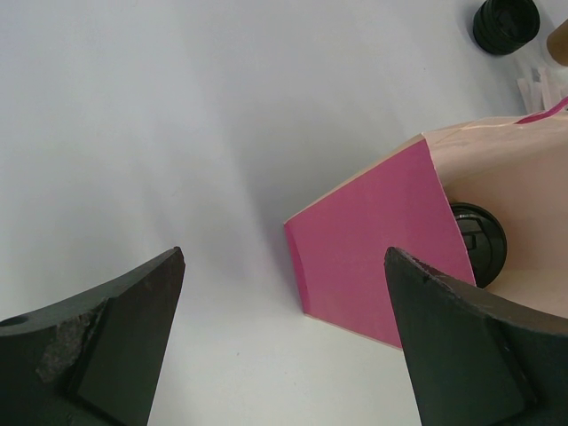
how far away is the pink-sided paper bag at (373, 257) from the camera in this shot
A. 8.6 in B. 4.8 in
A.
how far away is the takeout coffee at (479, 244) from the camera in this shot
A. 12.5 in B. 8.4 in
A.
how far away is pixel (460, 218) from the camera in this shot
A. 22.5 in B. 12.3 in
B.
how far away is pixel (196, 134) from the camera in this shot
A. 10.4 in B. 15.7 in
B.
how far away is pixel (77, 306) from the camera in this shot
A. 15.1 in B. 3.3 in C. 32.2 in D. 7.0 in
B.
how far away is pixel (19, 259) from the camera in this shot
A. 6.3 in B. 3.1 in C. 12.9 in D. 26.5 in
C.
